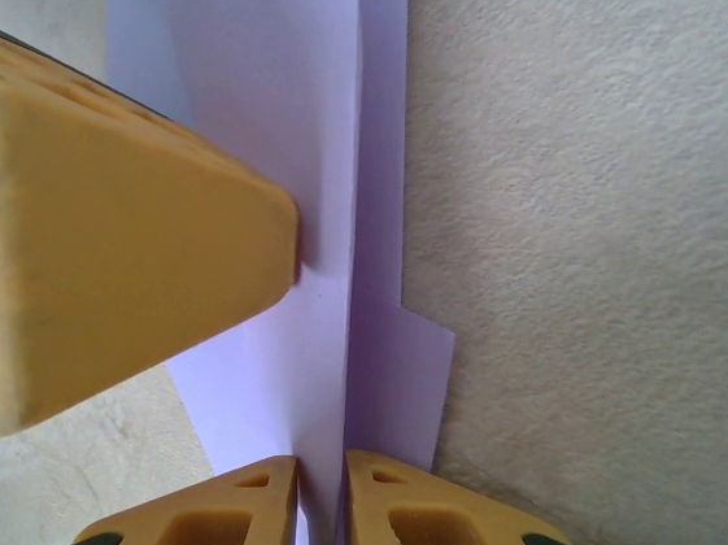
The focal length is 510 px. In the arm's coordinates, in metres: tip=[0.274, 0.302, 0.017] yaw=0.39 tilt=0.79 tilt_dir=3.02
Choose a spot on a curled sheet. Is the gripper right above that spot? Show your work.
Curled sheet: pixel (251, 64)
Going straight down, the gripper lands at: (322, 475)
Gap right in the picture ≈ -0.020 m
Gap up in the picture ≈ 0.077 m
Picture right, in the arm's axes = (cos(yaw), sin(yaw)) = (cos(0.39), sin(0.39)) = (0.925, 0.380)
Picture up, in the arm's axes = (-sin(yaw), cos(yaw)) = (-0.380, 0.925)
Move = gap right × picture right + gap up × picture up = -0.020 × (0.925, 0.380) + 0.077 × (-0.380, 0.925) = (-0.048, 0.064) m
New position = tip + move = (0.274, 0.302) + (-0.048, 0.064) = (0.226, 0.366) m
Length of the move = √((-0.048)² + 0.064²) = 0.080 m
Lined up (within 0.02 m)? 0.080 ≥ 0.02, so no
